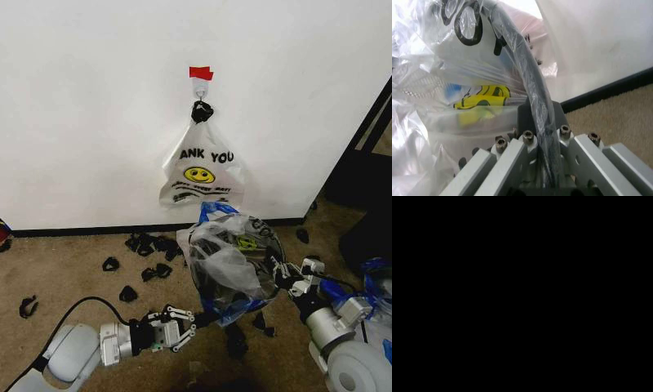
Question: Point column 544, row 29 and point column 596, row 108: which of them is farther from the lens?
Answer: Point column 596, row 108.

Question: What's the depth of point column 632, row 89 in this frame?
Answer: 469 mm.

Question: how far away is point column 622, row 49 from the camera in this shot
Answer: 409 mm.

